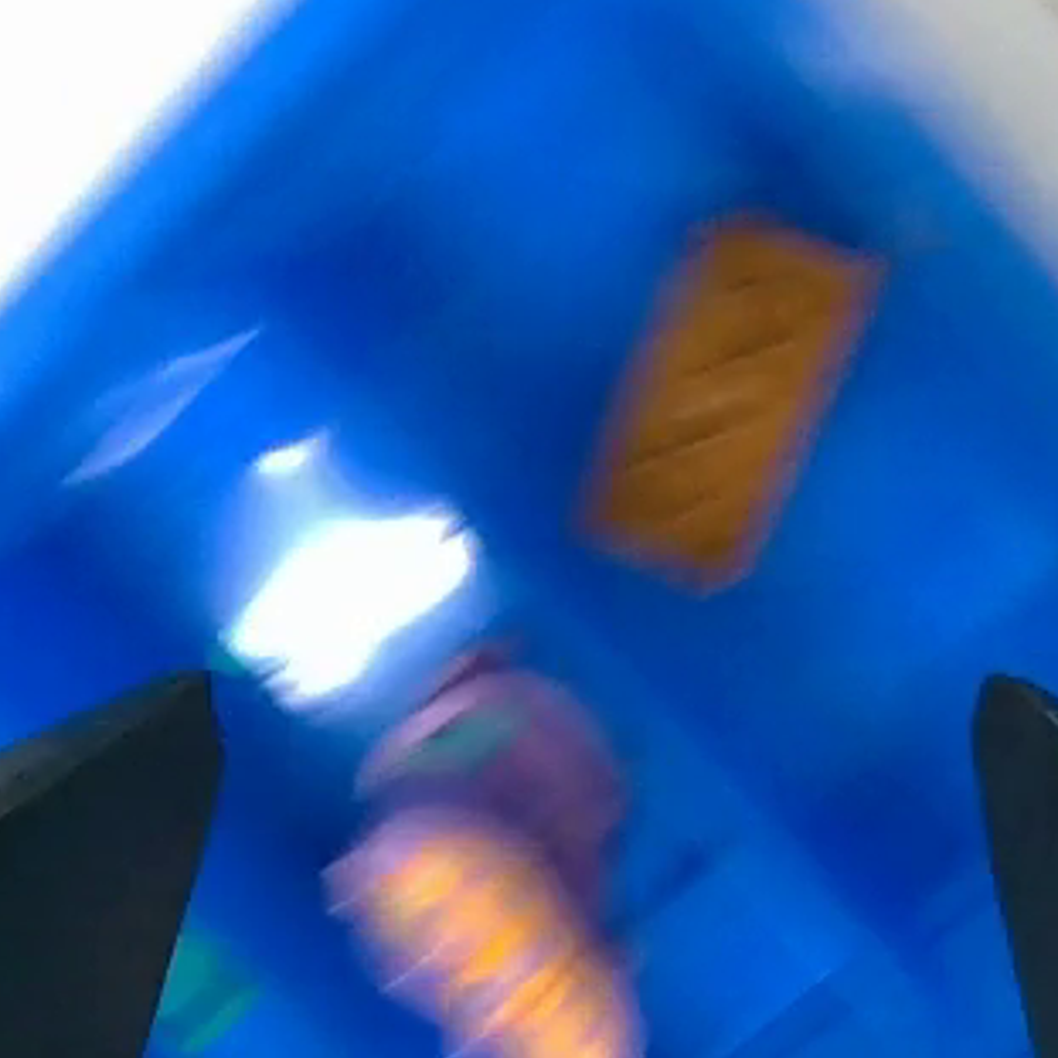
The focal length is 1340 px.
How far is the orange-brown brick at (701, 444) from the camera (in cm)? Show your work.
Actual size ≈ 6.8 cm
Opposite edges: (647, 568), (798, 229)
Size in pixels = sqrt((798 - 647)^2 + (568 - 229)^2) = 371 px
Depth = focal length * actual size / size in pixels = 1340 * 6.8 / 371 = 24.6 cm
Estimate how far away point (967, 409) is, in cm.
25.4
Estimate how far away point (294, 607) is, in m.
0.27
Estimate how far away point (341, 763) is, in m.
0.28
